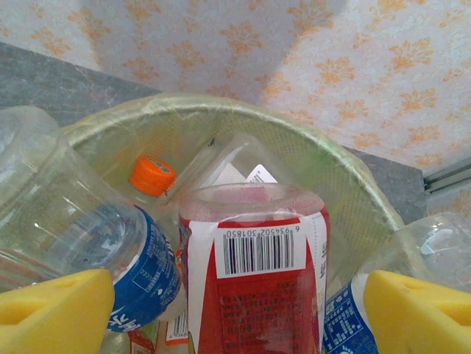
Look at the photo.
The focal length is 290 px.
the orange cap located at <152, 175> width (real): 30 mm
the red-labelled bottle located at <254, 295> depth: 105 mm
